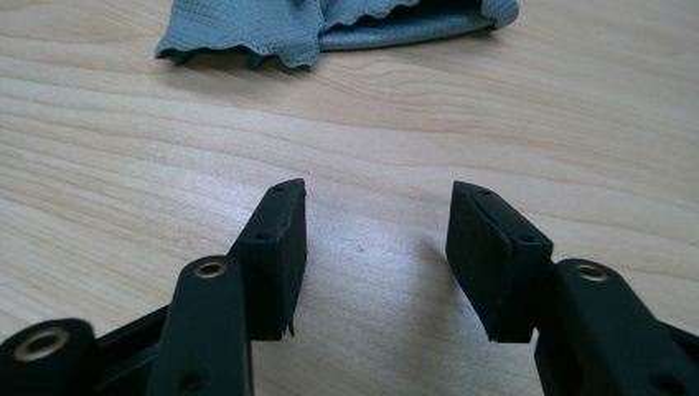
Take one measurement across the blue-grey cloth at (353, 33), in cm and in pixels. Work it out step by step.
Real span ≈ 12.5 cm
Edge pixels: (165, 33), (460, 33)
Span in the image = 460 - 165 = 295 px
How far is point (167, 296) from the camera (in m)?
0.10
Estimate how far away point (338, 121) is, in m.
0.14
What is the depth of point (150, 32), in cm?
15.4
